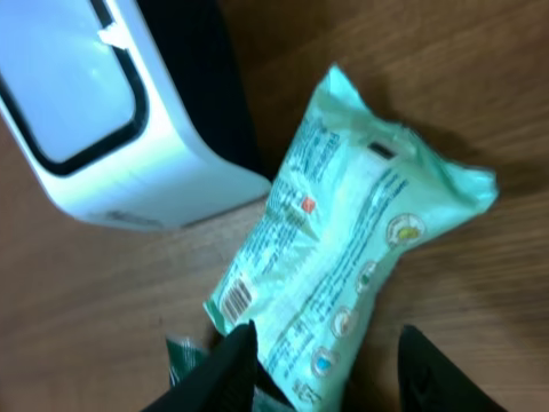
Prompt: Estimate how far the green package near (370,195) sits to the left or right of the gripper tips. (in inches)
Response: right: 0.5in

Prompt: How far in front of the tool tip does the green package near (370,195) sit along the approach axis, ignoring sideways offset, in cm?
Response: 3.5cm

